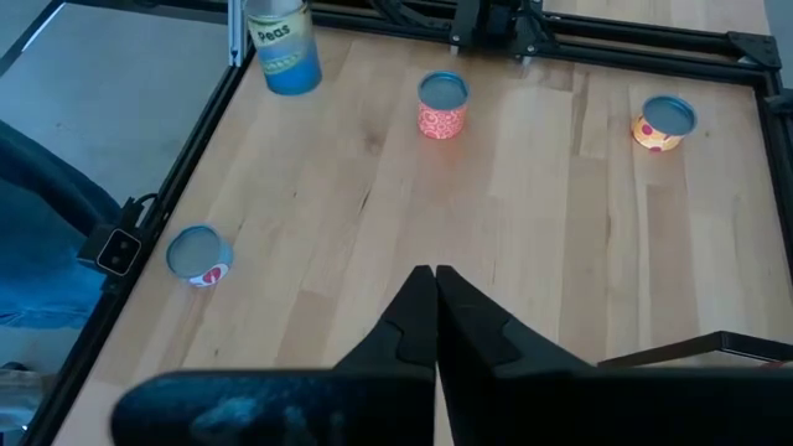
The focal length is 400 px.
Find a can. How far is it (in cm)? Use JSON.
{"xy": [441, 86], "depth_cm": 50.2}
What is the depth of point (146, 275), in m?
0.463
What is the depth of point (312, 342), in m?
0.423
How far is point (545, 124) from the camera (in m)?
0.538
